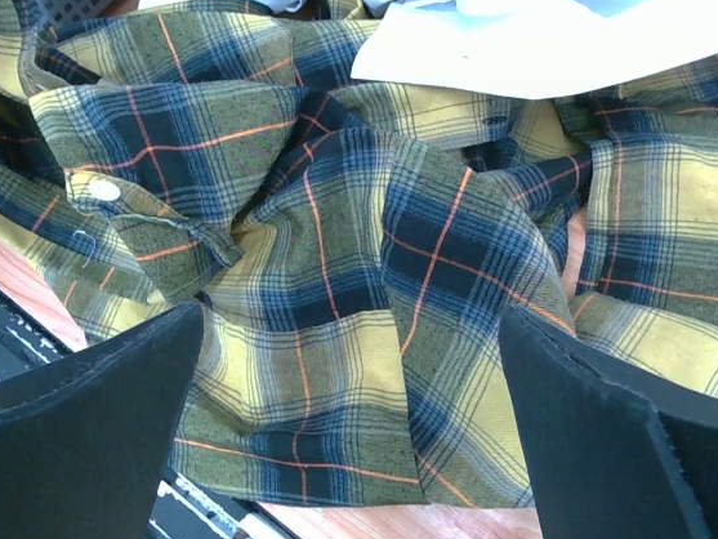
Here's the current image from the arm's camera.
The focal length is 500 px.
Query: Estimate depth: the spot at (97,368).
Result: 9.7 centimeters
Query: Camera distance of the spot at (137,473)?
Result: 11.3 centimeters
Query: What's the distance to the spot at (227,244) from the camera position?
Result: 21.9 centimeters
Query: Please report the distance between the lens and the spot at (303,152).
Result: 25.8 centimeters
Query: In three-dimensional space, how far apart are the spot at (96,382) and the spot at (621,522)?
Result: 9.4 centimeters
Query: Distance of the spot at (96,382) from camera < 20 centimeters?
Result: yes
